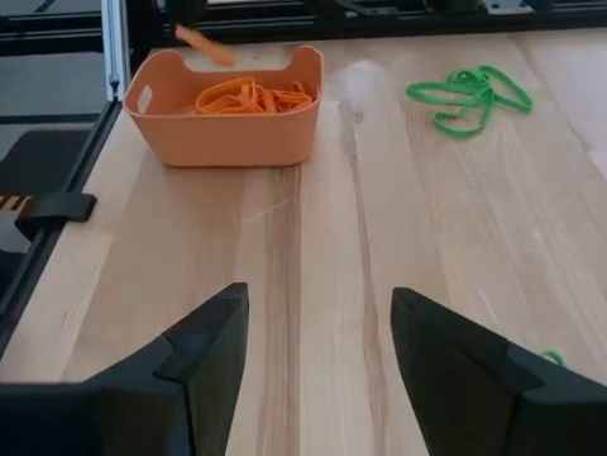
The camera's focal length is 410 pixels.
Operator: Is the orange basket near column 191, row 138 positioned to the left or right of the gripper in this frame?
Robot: Left
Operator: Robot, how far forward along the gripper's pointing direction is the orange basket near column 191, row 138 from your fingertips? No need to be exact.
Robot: 9 inches
